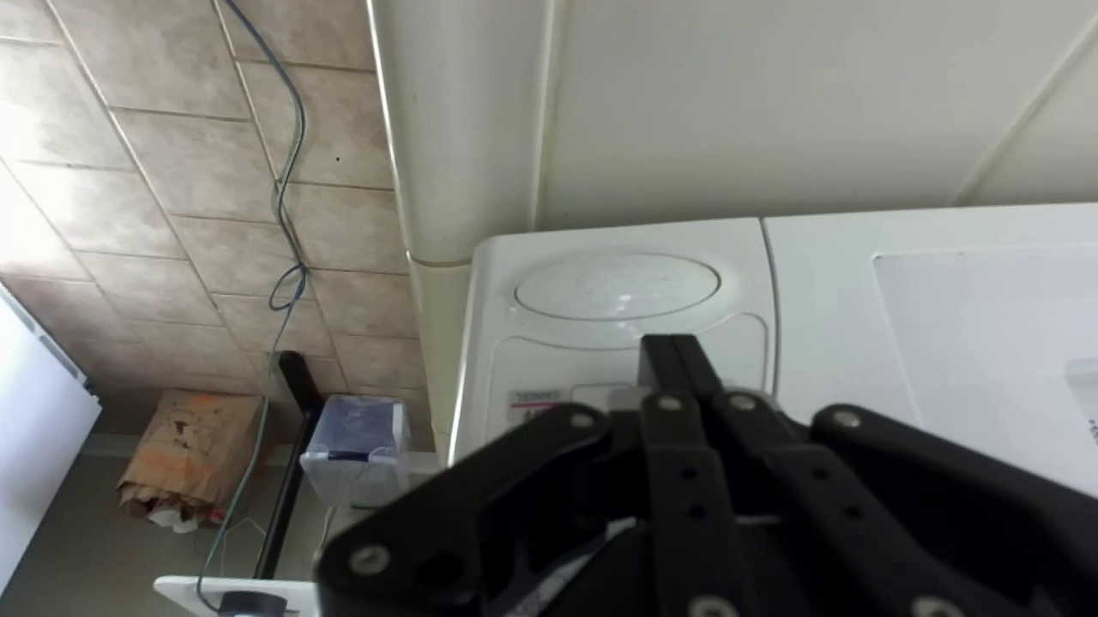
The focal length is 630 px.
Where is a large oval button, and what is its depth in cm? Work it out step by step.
Pixel: (618, 287)
Opposite edges: (514, 287), (720, 287)
Size in the image = 720 - 514 = 206 px
True size: about 6.5 cm
Distance from the camera = focal length * true size / size in the image = 630 * 6.5 / 206 = 19.9 cm
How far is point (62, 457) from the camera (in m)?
2.045
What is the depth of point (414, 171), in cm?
22.0
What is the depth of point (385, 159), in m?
1.387
